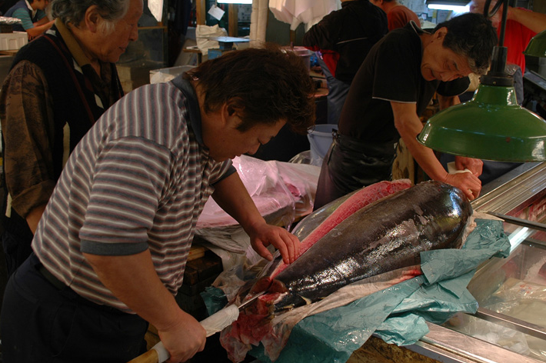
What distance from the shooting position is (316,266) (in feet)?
6.56

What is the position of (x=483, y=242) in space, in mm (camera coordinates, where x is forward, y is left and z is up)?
(2393, -981, -285)

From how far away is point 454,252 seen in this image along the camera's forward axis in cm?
217

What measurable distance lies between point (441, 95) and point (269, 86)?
7.27ft

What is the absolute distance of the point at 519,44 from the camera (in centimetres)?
432

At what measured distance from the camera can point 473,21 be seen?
7.95 ft

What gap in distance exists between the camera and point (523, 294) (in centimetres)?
245

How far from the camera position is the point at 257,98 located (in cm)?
141

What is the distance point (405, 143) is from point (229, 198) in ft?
3.82

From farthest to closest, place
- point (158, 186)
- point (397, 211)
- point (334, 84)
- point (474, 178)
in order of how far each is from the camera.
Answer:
point (334, 84) → point (474, 178) → point (397, 211) → point (158, 186)

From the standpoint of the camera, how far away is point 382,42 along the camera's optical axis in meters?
2.86

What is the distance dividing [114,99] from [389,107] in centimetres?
151

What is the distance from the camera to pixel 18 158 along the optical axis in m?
1.97

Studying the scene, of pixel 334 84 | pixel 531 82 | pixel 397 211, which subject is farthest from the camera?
pixel 531 82

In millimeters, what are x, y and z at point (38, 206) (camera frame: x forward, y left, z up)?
(1969, 864, -93)

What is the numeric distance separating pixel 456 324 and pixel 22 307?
154 cm

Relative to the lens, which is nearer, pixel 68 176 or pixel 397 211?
pixel 68 176

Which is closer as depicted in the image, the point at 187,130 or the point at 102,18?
the point at 187,130

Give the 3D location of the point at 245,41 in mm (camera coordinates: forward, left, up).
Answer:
(7143, 368, 1909)

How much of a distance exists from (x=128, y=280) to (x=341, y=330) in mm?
748

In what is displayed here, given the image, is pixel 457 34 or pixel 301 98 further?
pixel 457 34

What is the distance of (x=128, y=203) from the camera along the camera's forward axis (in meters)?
1.31

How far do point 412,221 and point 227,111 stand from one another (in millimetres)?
1159
